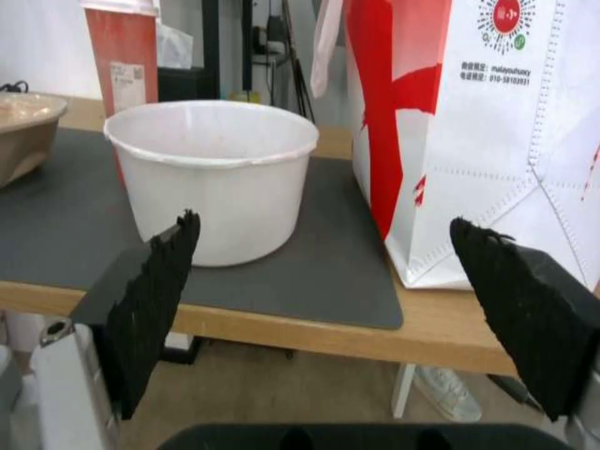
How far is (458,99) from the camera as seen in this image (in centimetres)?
25.4

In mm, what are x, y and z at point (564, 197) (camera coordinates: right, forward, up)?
(243, 276, 18)

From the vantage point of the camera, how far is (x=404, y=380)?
1140 millimetres

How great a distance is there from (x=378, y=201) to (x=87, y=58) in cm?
93.5

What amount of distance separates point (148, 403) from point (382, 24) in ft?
3.92

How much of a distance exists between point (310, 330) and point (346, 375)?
1.12 metres

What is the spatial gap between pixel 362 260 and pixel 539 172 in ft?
0.58

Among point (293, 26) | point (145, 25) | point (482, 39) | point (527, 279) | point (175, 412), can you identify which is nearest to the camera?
point (527, 279)

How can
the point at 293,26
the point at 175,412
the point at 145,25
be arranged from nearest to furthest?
the point at 145,25, the point at 175,412, the point at 293,26

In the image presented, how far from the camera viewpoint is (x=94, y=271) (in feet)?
1.00

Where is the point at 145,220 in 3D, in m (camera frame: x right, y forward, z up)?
(-0.153, 0.298, 0.003)

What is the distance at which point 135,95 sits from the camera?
15.71 inches

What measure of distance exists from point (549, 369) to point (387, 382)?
4.366 ft

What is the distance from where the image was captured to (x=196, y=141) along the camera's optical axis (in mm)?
448

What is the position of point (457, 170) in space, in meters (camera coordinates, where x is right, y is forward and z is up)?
(0.142, 0.273, 0.036)

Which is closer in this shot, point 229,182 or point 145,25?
point 229,182

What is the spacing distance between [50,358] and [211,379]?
1.25 m

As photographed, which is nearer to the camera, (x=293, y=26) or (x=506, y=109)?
(x=506, y=109)

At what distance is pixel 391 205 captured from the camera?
0.32 meters

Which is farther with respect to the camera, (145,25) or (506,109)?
(145,25)

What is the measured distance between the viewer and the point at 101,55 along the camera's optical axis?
0.38m

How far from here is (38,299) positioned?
0.28 meters

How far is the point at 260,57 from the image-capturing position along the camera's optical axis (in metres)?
1.83
